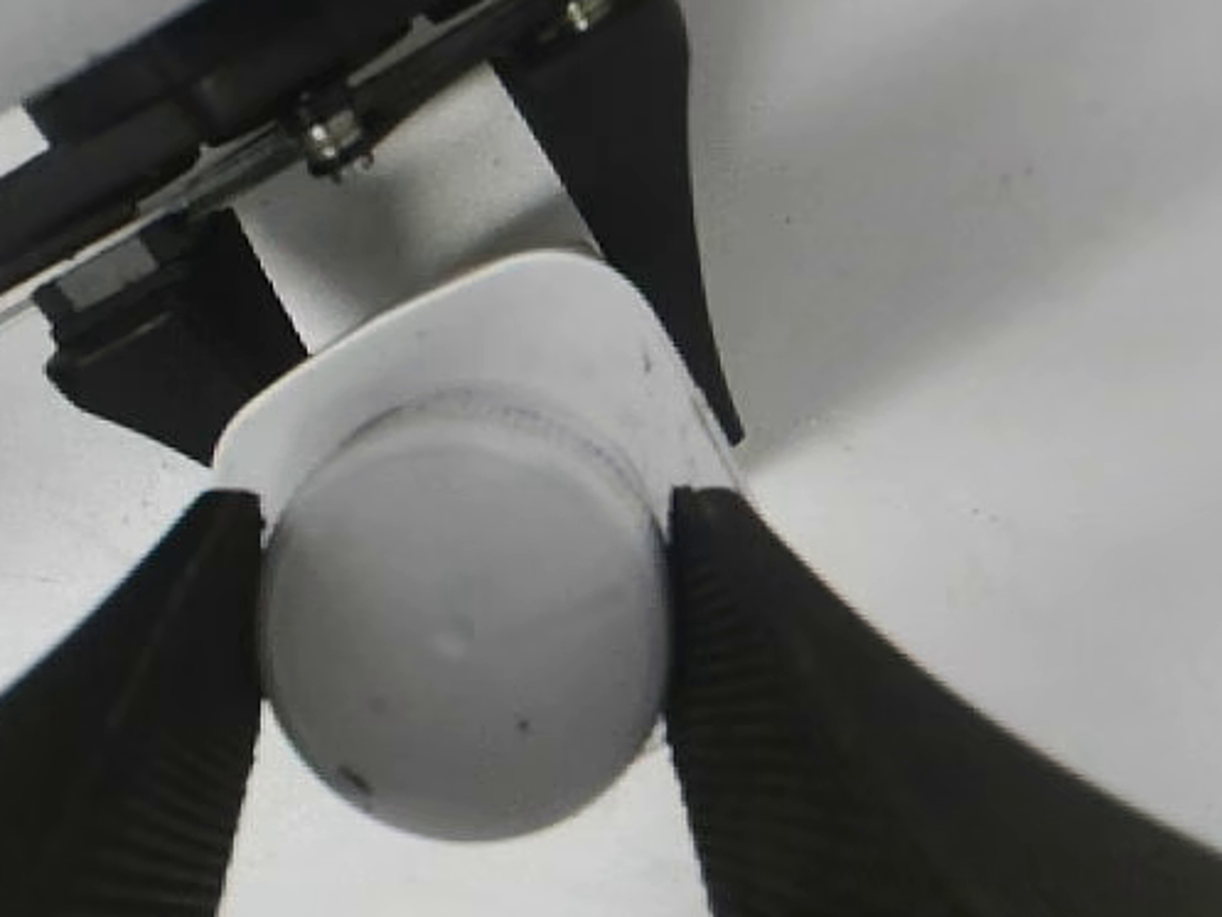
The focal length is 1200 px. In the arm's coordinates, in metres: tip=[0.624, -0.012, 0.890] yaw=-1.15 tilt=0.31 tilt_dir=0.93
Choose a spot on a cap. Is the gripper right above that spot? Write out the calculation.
Cap: pixel (461, 652)
Where the gripper would land: (468, 579)
Offset right in the image ≈ 0.001 m
Offset up in the image ≈ 0.001 m
Image right, in the arm's axes = (cos(yaw), sin(yaw)) = (cos(-1.15), sin(-1.15)) = (0.408, -0.913)
Image up, in the arm's axes = (-sin(yaw), cos(yaw)) = (0.913, 0.408)
Move = offset right × image right + offset up × image up = 0.001 × (0.408, -0.913) + 0.001 × (0.913, 0.408) = (0.001, -0.001) m
New position = tip + move = (0.624, -0.012) + (0.001, -0.001) = (0.625, -0.013) m
Length of the move = √(0.001² + (-0.001)²) = 0.001 m
Lined up (within 0.02 m)? 0.001 < 0.02, so yes
